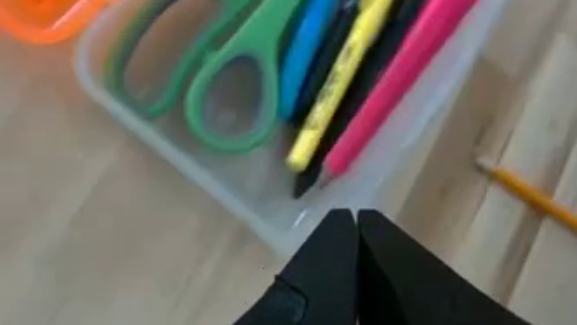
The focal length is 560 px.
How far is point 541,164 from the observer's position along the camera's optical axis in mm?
328

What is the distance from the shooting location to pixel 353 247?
0.086 meters

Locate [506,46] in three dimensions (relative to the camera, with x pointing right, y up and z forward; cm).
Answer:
(12.9, 6.9, 32.4)

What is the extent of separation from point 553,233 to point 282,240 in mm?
172

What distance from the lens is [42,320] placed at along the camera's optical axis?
229 millimetres

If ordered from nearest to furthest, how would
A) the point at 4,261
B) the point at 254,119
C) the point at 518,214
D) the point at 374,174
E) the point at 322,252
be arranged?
the point at 322,252 → the point at 4,261 → the point at 254,119 → the point at 374,174 → the point at 518,214

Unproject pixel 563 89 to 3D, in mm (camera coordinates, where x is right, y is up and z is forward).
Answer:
(170, 45, 338)

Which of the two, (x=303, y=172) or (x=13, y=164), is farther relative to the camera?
(x=303, y=172)

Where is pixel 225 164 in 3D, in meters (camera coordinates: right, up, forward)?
(-0.028, -0.001, 0.255)

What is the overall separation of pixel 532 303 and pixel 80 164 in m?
0.253

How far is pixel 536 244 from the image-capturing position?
323 millimetres

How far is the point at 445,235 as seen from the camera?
30.0 cm

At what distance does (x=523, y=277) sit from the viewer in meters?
0.318

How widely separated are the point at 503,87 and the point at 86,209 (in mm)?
233

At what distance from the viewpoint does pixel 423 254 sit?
0.084m

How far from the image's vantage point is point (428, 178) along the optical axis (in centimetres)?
29.8

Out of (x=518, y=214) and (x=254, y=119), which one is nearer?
(x=254, y=119)

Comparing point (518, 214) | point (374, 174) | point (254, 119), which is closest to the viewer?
point (254, 119)

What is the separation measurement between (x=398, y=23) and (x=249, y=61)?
0.086 meters

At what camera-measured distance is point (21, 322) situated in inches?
8.88

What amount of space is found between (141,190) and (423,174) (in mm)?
145

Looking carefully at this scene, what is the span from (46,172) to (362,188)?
14.5 cm

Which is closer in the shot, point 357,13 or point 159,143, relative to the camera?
point 159,143
